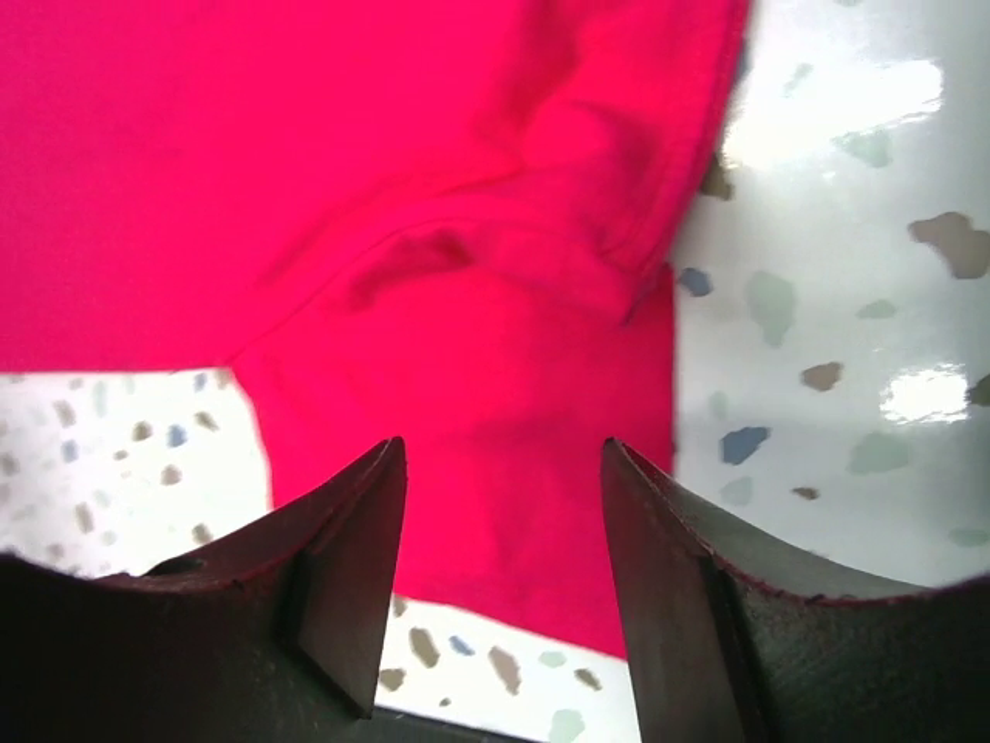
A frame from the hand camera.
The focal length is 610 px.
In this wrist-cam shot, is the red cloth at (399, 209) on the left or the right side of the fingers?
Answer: Left.
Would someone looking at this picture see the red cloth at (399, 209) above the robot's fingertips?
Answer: Yes.
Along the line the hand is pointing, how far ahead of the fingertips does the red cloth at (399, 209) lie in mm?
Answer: Approximately 94 millimetres.
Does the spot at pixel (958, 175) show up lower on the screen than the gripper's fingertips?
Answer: No.
